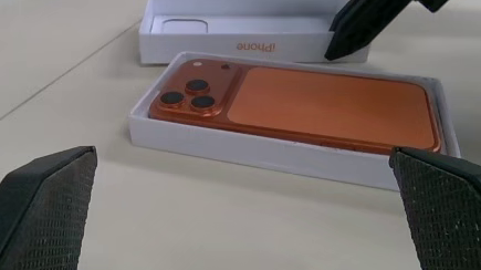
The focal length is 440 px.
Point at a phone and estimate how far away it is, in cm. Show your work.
Position in the image: (249, 90)
Edge pixels: (163, 88), (437, 122)
Span in the image = sqrt((437 - 163)^2 + (122 - 88)^2) = 276 px
Actual span: about 15.6 cm
Distance from the camera = focal length * actual span / span in the image = 440 * 15.6 / 276 = 24.9 cm
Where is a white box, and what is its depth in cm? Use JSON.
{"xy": [265, 153], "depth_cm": 23.2}
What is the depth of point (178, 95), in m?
0.26
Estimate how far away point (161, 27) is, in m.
0.40
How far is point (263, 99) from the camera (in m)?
0.26
